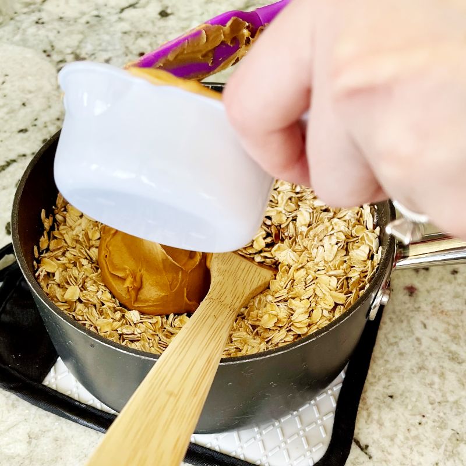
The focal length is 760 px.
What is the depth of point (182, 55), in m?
0.387
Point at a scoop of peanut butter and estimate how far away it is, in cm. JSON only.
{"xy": [151, 274], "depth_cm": 44.2}
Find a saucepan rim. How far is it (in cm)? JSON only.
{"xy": [224, 360], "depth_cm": 35.8}
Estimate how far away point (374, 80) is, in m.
0.236
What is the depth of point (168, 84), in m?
0.286
